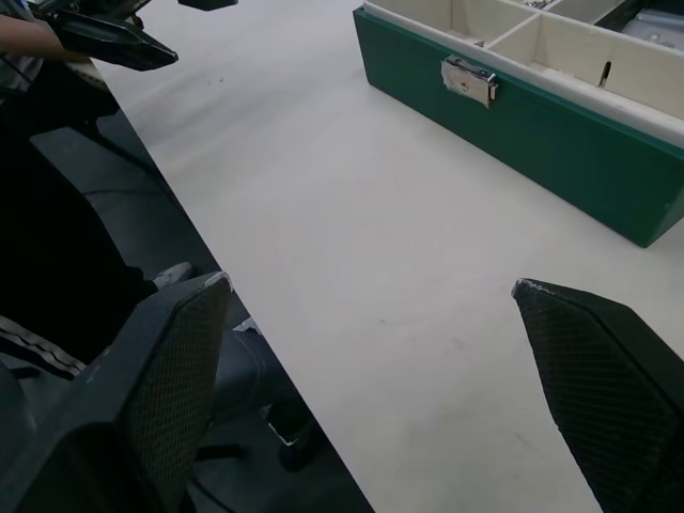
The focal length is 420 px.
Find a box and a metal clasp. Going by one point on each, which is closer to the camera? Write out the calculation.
Box: pixel (573, 100), depth ≈ 18.7 cm
Metal clasp: pixel (466, 79), depth ≈ 22.3 cm
Compare the depths: 18.7 < 22.3
Closer to the camera: box
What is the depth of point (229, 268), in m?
0.26
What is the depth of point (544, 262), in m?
0.21
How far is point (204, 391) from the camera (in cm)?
8.4
